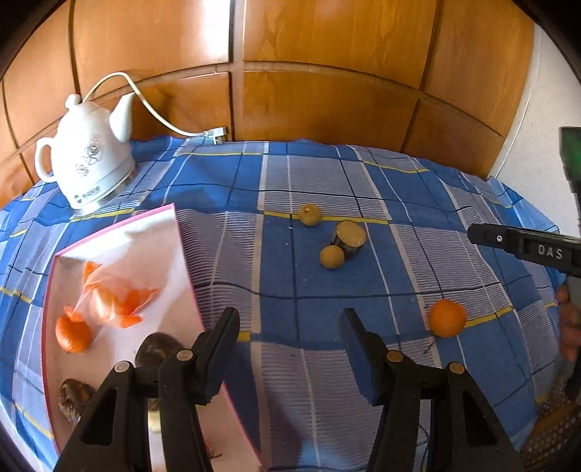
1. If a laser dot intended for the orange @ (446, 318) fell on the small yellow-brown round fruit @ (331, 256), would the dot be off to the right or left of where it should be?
Left.
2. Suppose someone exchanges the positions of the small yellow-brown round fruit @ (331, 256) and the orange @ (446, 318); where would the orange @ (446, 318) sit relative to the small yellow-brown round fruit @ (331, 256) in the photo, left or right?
Left.
